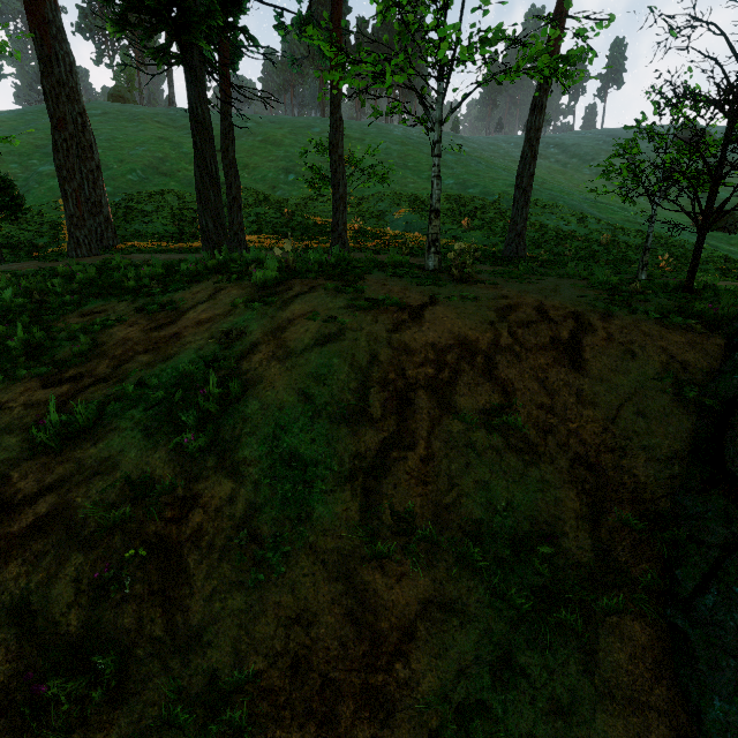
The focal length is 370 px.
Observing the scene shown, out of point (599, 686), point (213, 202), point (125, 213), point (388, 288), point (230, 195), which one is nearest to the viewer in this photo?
point (599, 686)

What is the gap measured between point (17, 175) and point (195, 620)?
4751 centimetres

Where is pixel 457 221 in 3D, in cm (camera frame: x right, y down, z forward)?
(622, -1037, 2603)

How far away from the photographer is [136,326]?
661 cm

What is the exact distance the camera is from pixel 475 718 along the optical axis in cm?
320

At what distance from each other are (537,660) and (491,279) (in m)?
6.51

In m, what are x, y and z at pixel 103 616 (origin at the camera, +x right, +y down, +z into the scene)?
(-2.27, 2.11, 3.14)

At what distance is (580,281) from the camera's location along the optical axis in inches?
349

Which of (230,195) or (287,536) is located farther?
(230,195)

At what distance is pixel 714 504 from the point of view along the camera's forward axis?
3.75 metres

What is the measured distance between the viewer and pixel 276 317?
5562 millimetres

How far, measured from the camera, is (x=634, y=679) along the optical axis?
10.6 ft

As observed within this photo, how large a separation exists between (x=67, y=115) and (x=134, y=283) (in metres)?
11.7

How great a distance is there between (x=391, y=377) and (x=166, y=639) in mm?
3282

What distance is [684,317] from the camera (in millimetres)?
5508

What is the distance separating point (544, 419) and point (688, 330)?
2.91 m

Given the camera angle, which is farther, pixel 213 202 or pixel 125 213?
pixel 125 213

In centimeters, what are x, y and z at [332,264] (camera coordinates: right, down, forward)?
(-93, -267, 944)

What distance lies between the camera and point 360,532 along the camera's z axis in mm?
3680

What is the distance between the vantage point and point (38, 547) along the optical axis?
11.0ft

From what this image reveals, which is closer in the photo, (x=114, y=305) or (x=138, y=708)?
(x=138, y=708)

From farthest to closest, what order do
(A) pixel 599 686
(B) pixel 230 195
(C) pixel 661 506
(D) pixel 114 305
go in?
(B) pixel 230 195, (D) pixel 114 305, (C) pixel 661 506, (A) pixel 599 686

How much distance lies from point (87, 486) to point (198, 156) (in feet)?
41.6
